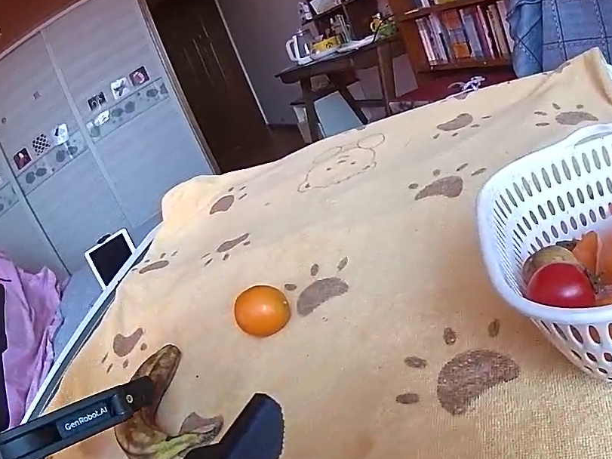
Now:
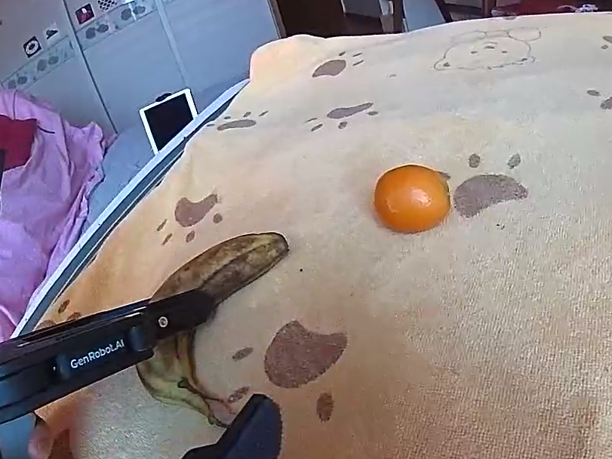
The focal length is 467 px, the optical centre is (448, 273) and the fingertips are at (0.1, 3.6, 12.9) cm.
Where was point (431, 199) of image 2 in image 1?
[273, 310]
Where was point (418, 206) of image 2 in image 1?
[264, 317]
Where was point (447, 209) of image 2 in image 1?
[289, 314]
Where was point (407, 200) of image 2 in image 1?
[256, 314]
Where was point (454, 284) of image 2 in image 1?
[290, 369]
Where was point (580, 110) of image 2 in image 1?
[398, 206]
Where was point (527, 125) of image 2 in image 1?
[355, 231]
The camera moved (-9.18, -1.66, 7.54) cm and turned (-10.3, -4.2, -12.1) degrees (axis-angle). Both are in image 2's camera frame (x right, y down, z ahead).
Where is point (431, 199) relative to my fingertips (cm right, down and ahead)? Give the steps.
Same point in image 1: (273, 310)
Lens distortion: too large to triangulate
Depth by eye ≈ 24.7 cm
Right of the camera = (x - centre x) * depth / focal length = (431 - 448) * 24.7 / 467 = -0.9 cm
Down from the camera = (y - centre y) * depth / focal length = (199 - 273) * 24.7 / 467 = -3.9 cm
From the fingertips = (right, down, depth) - fingertips = (-0.9, -3.9, 24.7) - (0.1, 3.6, 12.9) = (-1.0, -7.5, 11.8) cm
If I closed now, would that point be between the fingertips? no
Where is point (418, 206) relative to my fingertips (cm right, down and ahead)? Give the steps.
Same point in image 1: (264, 317)
Lens distortion: too large to triangulate
Depth by eye ≈ 24.6 cm
Right of the camera = (x - centre x) * depth / focal length = (418 - 448) * 24.6 / 467 = -1.6 cm
Down from the camera = (y - centre y) * depth / focal length = (206 - 273) * 24.6 / 467 = -3.5 cm
From the fingertips = (right, down, depth) - fingertips = (-1.6, -3.5, 24.6) - (0.1, 3.6, 12.9) = (-1.7, -7.1, 11.7) cm
If I closed now, would that point be between the fingertips? no
